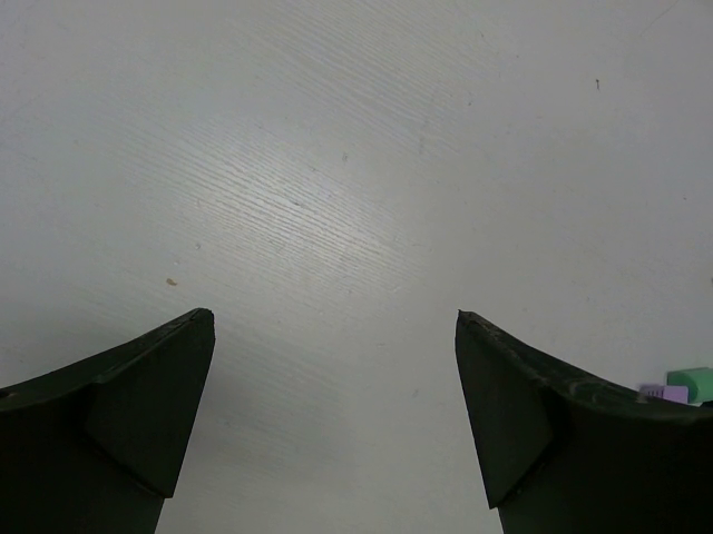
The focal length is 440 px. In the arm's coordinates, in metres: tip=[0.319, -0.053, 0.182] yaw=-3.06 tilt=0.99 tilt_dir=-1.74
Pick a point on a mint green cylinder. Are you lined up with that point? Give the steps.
Mint green cylinder: pixel (696, 378)
Where the gripper would land, going straight down: (259, 307)
Offset right in the picture ~ 0.403 m
Offset up in the picture ~ -0.070 m
Picture right, in the arm's axes = (cos(yaw), sin(yaw)) = (cos(-3.06), sin(-3.06)) = (-0.997, -0.082)
Picture up, in the arm's axes = (-sin(yaw), cos(yaw)) = (0.082, -0.997)
Move = offset right * picture right + offset up * picture up = 0.403 * (-0.997, -0.082) + (-0.070) * (0.082, -0.997) = (-0.408, 0.037) m
New position = tip + move = (0.319, -0.053) + (-0.408, 0.037) = (-0.089, -0.016) m
Distance to move = sqrt((-0.408)**2 + 0.037**2) = 0.410 m
Lined up (within 0.02 m)? 0.410 >= 0.02, so no
